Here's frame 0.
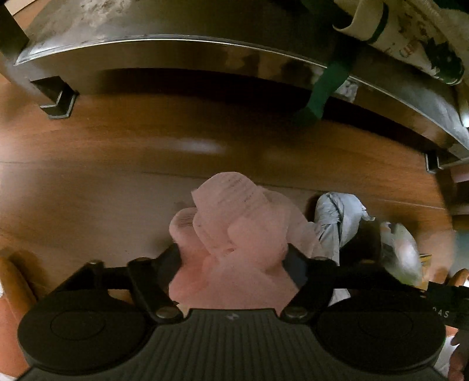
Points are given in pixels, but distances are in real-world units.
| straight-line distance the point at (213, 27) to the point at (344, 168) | 204mm |
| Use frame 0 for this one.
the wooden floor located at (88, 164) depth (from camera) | 193mm |
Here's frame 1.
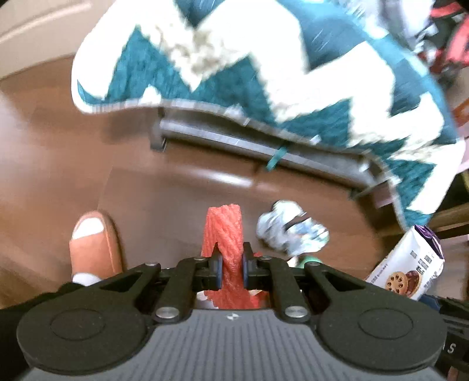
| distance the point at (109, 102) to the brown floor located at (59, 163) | 330mm |
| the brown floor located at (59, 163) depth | 434mm |
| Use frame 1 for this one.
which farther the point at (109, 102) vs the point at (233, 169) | the point at (233, 169) |
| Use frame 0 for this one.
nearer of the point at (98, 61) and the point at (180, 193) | the point at (98, 61) |
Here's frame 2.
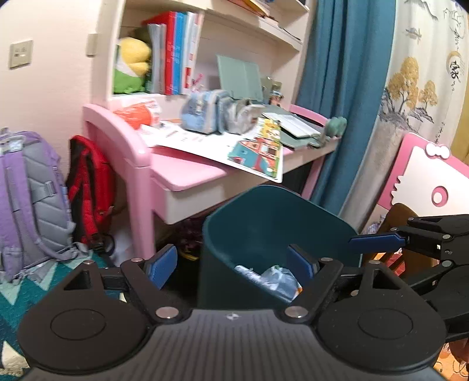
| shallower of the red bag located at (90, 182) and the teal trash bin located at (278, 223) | the teal trash bin |
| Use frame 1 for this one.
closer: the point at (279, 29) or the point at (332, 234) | the point at (279, 29) |
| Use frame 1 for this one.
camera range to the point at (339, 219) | 556mm |
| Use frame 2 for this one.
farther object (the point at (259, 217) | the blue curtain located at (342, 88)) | the blue curtain located at (342, 88) |
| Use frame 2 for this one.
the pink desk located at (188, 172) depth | 396mm |
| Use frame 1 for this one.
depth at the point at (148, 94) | 284mm |
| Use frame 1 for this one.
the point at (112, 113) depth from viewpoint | 502mm |
